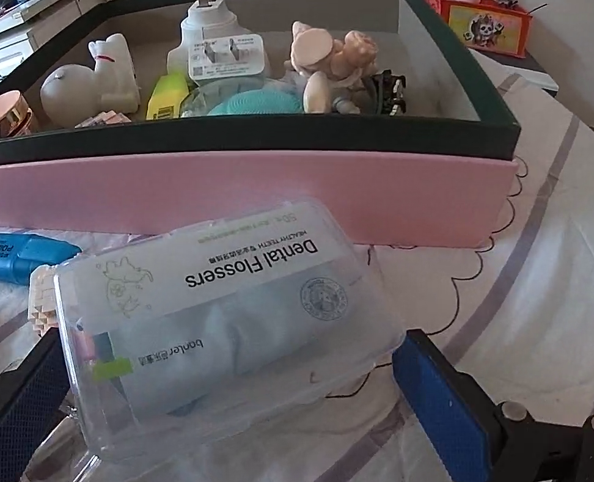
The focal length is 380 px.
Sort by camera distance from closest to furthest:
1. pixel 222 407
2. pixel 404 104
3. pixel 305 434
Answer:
pixel 222 407 < pixel 305 434 < pixel 404 104

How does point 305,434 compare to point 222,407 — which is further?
point 305,434

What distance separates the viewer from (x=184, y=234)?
0.342 feet

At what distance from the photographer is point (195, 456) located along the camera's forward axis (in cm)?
10.0

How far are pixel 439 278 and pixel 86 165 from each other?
143mm

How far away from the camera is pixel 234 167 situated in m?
0.125

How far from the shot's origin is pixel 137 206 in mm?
144

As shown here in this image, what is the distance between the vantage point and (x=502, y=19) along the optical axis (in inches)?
34.73

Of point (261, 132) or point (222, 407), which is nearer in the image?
point (222, 407)

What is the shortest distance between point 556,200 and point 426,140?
0.103 m

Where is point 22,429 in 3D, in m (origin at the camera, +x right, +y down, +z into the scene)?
(-0.061, 0.046, 0.062)

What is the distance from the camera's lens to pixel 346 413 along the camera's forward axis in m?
0.109

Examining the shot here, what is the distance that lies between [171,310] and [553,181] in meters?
0.192

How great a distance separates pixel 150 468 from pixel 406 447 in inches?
3.11

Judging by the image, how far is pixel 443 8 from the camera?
35.34 inches

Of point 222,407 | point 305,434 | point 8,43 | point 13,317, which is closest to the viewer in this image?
point 222,407

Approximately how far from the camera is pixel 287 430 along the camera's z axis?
0.347ft

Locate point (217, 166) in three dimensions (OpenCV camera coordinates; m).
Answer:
(-0.027, -0.025, 0.125)

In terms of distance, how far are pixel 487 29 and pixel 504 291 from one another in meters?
1.146

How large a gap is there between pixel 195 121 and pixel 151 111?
0.097 meters

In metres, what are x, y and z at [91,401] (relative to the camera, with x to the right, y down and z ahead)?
(-0.046, 0.039, 0.073)

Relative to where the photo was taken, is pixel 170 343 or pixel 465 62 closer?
pixel 170 343

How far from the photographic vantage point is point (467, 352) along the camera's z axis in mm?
118
